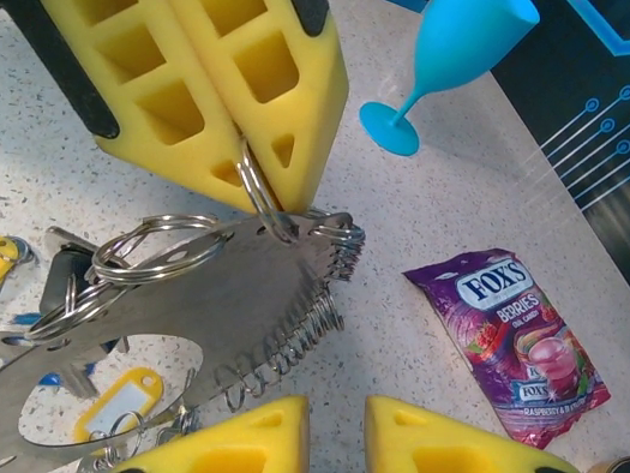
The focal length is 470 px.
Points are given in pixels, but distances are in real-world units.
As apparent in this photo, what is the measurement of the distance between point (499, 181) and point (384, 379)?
0.333 metres

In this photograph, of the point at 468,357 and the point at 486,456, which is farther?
the point at 468,357

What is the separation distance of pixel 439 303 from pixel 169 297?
0.291 metres

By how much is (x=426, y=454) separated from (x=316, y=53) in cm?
7.1

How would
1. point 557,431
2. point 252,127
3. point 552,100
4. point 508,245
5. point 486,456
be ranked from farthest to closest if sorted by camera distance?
point 552,100 > point 508,245 > point 557,431 > point 252,127 > point 486,456

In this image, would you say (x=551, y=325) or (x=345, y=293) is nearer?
(x=345, y=293)

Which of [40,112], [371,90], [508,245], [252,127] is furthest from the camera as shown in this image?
[371,90]

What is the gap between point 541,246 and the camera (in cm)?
51.3

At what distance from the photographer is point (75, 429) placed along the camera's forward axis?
21.9 centimetres

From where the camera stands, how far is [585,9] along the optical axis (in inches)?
24.59

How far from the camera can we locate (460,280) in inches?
14.91

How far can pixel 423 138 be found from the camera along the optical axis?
0.522m

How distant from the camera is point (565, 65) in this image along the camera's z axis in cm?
64.3

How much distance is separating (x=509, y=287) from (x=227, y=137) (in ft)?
1.172

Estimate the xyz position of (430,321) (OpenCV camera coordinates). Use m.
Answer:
(0.091, 0.067, 0.368)

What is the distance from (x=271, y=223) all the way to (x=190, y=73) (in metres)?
0.031

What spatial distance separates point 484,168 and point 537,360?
267mm

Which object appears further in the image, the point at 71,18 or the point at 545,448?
the point at 545,448

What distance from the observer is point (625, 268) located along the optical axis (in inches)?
22.25

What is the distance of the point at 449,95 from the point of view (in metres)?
0.618

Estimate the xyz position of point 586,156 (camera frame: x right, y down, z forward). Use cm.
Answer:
(36.2, -10.7, 61.2)

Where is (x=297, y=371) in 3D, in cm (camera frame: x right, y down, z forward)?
(-1.1, 8.3, 29.0)

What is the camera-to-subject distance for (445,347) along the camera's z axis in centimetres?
35.9
